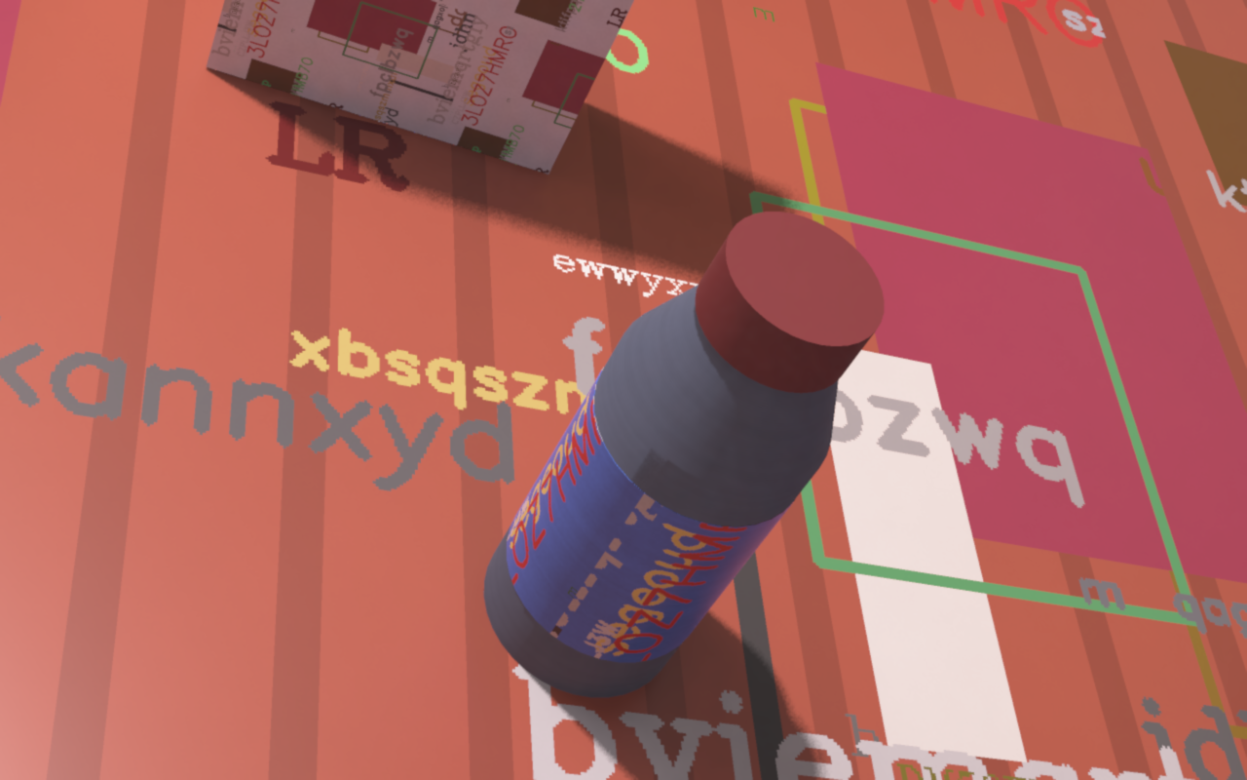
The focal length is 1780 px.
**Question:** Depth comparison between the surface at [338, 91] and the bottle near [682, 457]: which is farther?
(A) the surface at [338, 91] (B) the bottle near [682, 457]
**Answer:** A

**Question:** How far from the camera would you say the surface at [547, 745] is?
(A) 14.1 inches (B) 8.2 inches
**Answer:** A

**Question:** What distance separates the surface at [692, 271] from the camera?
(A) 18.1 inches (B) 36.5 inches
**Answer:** A

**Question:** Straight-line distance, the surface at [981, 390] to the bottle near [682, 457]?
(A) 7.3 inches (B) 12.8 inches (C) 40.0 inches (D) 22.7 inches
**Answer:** A

